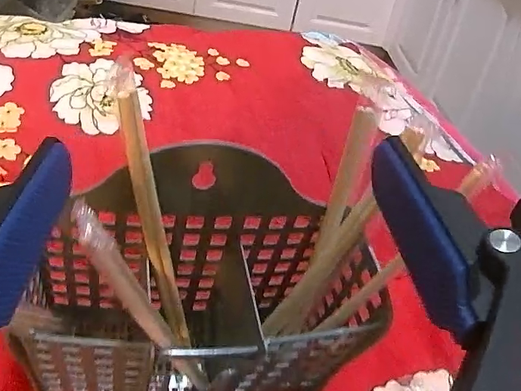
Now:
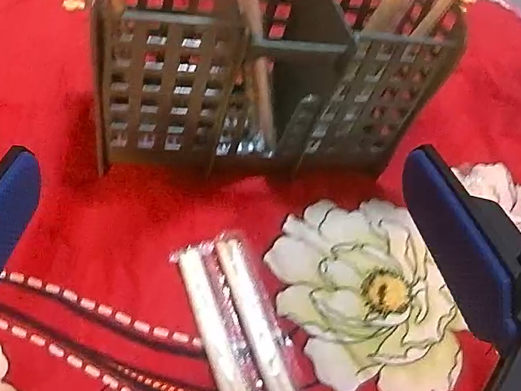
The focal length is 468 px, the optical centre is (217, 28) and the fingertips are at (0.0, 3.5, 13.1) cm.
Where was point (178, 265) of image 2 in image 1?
out of view
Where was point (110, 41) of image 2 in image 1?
[28, 345]
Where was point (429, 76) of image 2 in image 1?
[350, 345]
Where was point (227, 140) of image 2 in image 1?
[157, 386]
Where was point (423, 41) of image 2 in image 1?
[338, 333]
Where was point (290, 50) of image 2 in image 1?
[200, 354]
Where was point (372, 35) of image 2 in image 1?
[281, 340]
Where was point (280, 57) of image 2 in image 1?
[191, 357]
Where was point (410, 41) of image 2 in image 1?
[323, 334]
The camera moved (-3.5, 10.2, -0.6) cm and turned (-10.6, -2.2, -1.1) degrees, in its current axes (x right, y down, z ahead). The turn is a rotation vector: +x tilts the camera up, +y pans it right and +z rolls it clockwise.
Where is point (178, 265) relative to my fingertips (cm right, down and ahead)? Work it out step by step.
Match in image 1: out of view, so can't triangulate
Depth: about 20.0 cm
Right of the camera: about -1.8 cm
Down from the camera: about 11.2 cm
Offset = (right, down, depth) - fingertips = (-1.8, 11.2, 20.0) - (0.0, 3.5, 13.1) = (-1.8, 7.7, 6.9) cm
Is that point where the fingertips would close? no
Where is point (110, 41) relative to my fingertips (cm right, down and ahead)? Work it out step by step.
Match in image 1: (28, 345)
Lens distortion: too large to triangulate
Depth: about 19.0 cm
Right of the camera = (x - centre x) * depth / focal length = (110 - 217) * 19.0 / 468 = -4.3 cm
Down from the camera = (y - centre y) * depth / focal length = (41 - 28) * 19.0 / 468 = 0.5 cm
Offset = (right, down, depth) - fingertips = (-4.3, 0.5, 19.0) - (0.0, 3.5, 13.1) = (-4.3, -3.0, 5.9) cm
Is that point where the fingertips would close? no
